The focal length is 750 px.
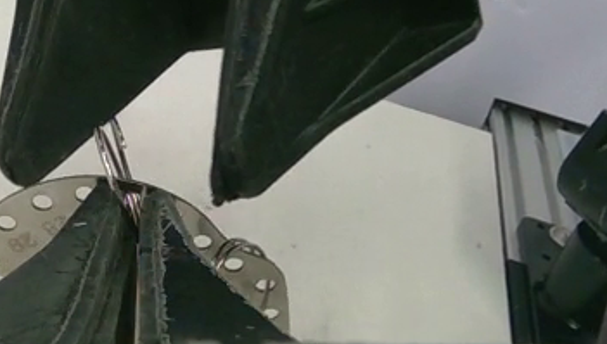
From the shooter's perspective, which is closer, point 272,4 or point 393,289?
point 272,4

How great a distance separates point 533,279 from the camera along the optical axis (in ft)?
1.903

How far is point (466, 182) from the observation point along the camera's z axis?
68.2 cm

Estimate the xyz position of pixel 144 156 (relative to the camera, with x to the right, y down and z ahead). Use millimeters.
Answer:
(-126, -12, 580)

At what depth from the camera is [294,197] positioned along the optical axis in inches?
23.25

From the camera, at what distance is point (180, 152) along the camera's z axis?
1.959 ft

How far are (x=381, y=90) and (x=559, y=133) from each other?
2.243 feet

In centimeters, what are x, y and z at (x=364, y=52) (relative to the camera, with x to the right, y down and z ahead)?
(1.2, -2.6, 16.6)

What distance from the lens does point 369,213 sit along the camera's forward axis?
601mm

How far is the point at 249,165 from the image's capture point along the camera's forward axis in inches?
5.22

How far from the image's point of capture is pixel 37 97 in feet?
0.529

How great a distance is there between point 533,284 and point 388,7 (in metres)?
0.440

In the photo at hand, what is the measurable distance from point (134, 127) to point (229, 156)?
49.6cm

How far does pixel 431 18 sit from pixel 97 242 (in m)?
0.104

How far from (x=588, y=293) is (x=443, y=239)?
0.355 ft

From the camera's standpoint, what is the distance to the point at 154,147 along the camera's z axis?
1.946 feet

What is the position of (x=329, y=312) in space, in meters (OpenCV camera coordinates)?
(0.014, 0.089, 0.498)

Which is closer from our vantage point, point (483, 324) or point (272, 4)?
point (272, 4)

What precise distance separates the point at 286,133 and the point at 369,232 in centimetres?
44.7

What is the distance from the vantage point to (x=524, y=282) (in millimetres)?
581
